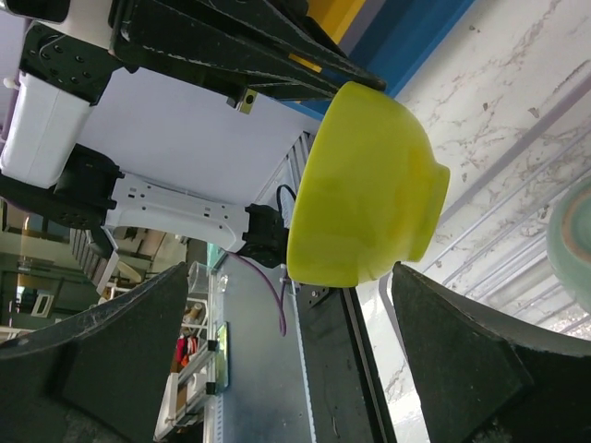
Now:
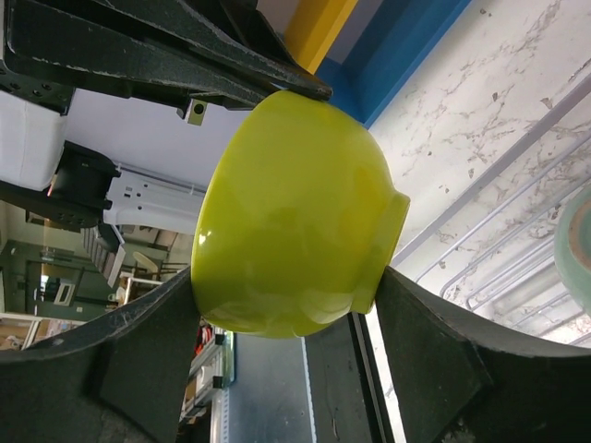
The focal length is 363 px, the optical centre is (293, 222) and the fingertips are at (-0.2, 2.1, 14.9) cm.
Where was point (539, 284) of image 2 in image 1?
[531, 279]
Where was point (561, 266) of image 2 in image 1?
[554, 259]
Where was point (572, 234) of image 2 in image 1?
[564, 228]
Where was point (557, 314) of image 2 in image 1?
[548, 305]
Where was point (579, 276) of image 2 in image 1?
[571, 266]
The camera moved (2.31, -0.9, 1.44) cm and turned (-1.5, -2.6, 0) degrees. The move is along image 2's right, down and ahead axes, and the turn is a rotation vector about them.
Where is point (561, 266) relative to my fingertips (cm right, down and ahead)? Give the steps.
Match in image 1: (554, 259)
Lens distortion: small
Corrected for the turn = (554, 259) rotated by (1.5, 2.6, 0) degrees = (579, 251)
Parallax in x = 579 - 561 = 18 px
Pixels from centre = 579 - 293 = 286 px
Depth = (focal length × move right - pixels from centre × move ahead) / parallax = (363 × 2.31 - 286 × 1.44) / 18 = (838.53 - 411.84) / 18 = 426.69 / 18 = 23.7 cm
Right of the camera ≈ 17.8 cm
Down from the camera ≈ 2.9 cm
Offset = (right, down, depth) - fingertips = (17.8, 2.9, 23.7) - (-0.2, 2.1, 14.9) = (18.0, 0.8, 8.8) cm
If I closed now, would that point be between the fingertips? no
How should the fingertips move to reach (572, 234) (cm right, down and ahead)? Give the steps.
Match in image 1: (564, 228)
Lens distortion: small
Corrected for the turn = (564, 228) rotated by (1.5, 2.6, 0) degrees = (591, 219)
Parallax in x = 591 - 572 = 19 px
Pixels from centre = 591 - 293 = 298 px
Depth = (focal length × move right - pixels from centre × move ahead) / parallax = (363 × 2.31 - 298 × 1.44) / 19 = (838.53 - 429.12) / 19 = 409.41 / 19 = 21.5 cm
Right of the camera ≈ 16.7 cm
Down from the camera ≈ 0.8 cm
Offset = (right, down, depth) - fingertips = (16.7, 0.8, 21.5) - (-0.2, 2.1, 14.9) = (16.9, -1.3, 6.6) cm
If I closed now, would that point be between the fingertips? no
